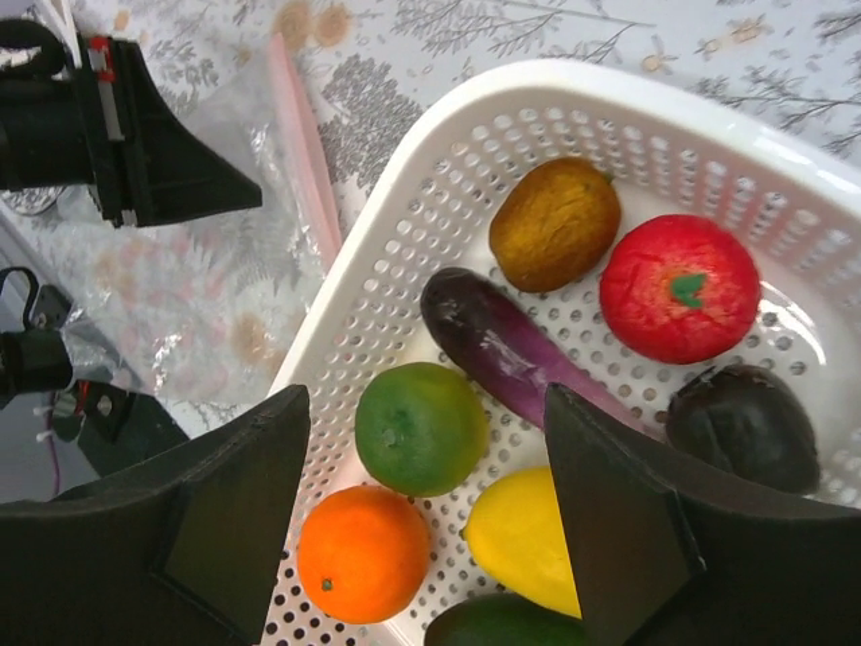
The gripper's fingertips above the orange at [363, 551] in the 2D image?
yes
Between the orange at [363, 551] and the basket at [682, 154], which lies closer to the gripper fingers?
basket
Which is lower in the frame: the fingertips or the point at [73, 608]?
the point at [73, 608]
